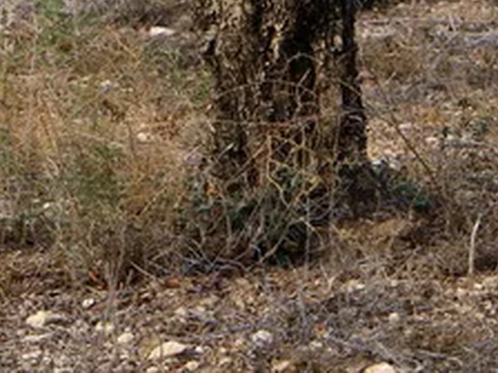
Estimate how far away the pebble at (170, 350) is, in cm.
732.8
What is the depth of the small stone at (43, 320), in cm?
781.4
